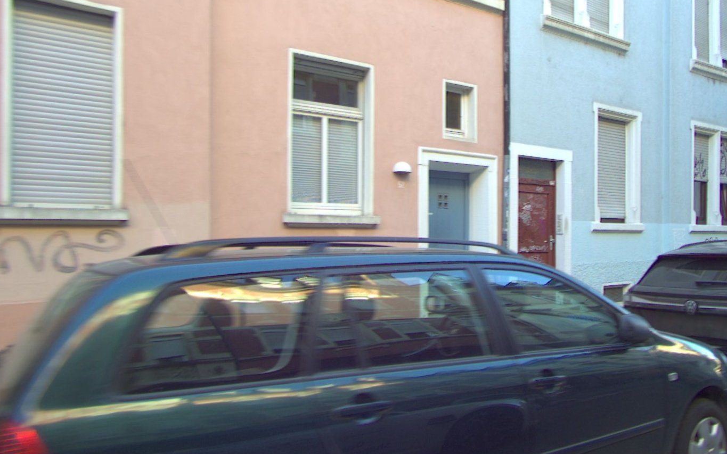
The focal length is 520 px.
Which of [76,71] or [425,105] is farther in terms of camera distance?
[425,105]

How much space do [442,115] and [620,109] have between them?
3710 mm

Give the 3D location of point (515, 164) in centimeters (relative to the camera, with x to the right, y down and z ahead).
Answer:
(256, -101, 873)

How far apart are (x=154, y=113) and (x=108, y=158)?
63 cm

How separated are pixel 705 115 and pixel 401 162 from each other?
322 inches

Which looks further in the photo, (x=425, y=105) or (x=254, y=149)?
(x=425, y=105)

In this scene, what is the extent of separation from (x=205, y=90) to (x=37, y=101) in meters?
1.56

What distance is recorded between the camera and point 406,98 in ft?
23.9

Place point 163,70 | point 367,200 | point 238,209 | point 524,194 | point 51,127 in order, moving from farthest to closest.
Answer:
1. point 524,194
2. point 367,200
3. point 238,209
4. point 163,70
5. point 51,127

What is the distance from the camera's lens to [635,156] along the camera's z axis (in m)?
10.1

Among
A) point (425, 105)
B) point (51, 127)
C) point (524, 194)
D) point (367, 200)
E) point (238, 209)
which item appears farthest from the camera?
point (524, 194)

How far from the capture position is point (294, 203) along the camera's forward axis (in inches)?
262

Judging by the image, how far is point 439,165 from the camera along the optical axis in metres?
8.06

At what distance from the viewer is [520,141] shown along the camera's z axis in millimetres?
8417

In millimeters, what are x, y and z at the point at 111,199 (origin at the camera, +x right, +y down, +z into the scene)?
(-2467, -254, 5237)

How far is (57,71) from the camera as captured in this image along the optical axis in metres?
5.15

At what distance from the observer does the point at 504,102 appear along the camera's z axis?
26.7 feet

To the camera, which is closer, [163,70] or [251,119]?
[163,70]

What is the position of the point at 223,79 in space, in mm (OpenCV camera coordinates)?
(-1575, -1607, 6002)

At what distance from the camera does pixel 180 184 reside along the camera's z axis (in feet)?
18.5

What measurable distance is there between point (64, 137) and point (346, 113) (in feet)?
10.9

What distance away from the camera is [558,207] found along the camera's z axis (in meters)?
8.95

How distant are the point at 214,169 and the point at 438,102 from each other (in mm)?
3363
